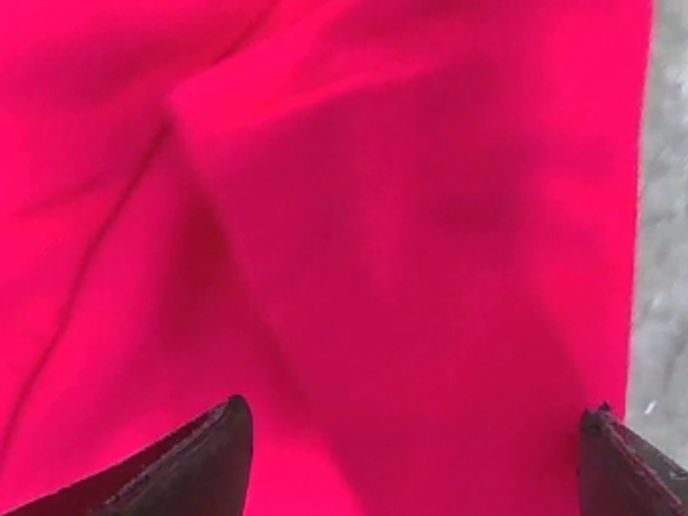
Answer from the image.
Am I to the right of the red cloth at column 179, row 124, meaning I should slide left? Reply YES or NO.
YES

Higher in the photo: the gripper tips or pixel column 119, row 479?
the gripper tips

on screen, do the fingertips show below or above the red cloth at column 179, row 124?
below

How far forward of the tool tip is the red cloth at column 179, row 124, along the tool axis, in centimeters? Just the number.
3.4

